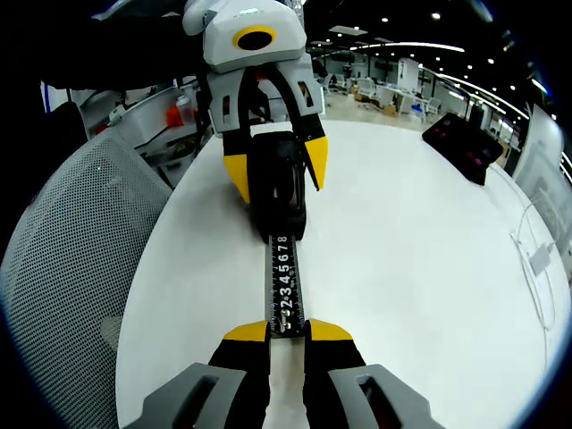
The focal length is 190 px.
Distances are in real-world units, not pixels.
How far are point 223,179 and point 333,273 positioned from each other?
210 mm

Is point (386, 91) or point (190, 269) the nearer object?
point (190, 269)

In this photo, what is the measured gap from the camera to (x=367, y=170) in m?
0.263

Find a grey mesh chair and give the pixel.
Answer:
[81, 232]

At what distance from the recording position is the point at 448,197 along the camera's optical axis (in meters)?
0.221

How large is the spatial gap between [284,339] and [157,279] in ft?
0.451

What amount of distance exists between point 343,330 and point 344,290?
0.059 metres

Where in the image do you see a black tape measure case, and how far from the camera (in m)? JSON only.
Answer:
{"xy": [275, 183], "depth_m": 0.149}

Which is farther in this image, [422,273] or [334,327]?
[422,273]

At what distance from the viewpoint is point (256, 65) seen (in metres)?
0.118

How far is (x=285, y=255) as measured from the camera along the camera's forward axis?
158mm

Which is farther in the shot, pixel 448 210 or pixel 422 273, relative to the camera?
pixel 448 210

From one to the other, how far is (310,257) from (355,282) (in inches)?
1.79

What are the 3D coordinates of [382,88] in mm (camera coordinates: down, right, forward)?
(-2825, 1918, 2711)

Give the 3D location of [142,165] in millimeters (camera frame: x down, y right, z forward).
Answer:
(-96, -226, 220)

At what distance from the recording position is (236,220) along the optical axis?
0.205m

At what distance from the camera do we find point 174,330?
4.74 inches

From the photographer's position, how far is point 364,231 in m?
0.184

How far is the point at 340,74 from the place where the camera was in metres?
3.810
